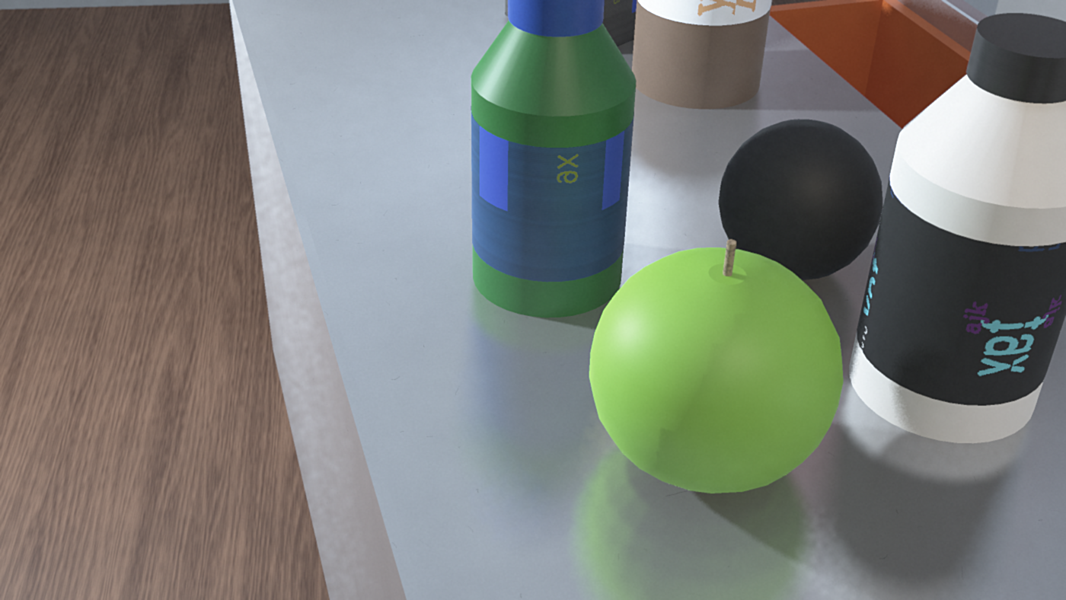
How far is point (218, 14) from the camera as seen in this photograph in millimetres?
1264

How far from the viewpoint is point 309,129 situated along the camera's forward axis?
0.54 m

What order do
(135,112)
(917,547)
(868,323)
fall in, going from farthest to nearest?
(135,112), (868,323), (917,547)

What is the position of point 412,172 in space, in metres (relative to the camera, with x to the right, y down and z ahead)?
(-0.049, -0.052, 0.508)

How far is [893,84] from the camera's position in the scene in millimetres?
773

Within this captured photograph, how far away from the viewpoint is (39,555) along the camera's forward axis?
664 mm

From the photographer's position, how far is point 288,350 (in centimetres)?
65.5

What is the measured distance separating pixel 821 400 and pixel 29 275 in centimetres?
69.9

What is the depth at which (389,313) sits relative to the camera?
0.43 meters

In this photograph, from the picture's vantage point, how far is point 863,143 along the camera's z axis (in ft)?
1.76

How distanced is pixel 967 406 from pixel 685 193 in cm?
16.3

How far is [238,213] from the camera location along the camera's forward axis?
3.120 feet

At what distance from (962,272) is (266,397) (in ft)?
1.70

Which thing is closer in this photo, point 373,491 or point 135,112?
point 373,491

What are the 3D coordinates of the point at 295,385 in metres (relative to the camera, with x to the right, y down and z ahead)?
(-0.123, 0.044, 0.645)

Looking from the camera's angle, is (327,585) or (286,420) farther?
(286,420)

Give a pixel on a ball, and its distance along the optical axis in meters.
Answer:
(802, 197), 0.413 meters

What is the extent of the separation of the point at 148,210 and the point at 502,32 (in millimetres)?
625
